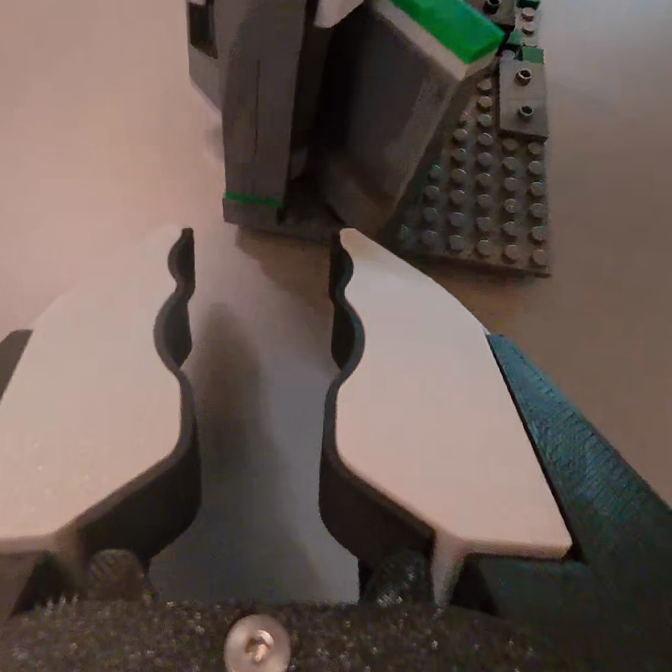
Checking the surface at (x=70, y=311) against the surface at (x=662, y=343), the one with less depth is the surface at (x=70, y=311).
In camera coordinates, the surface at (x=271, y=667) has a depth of 0.056 m.
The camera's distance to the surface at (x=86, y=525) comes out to 0.063 m.
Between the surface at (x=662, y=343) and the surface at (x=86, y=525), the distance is 0.169 m.
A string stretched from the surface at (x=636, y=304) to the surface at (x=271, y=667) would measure 0.162 m.
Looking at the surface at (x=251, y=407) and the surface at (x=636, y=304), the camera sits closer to the surface at (x=251, y=407).
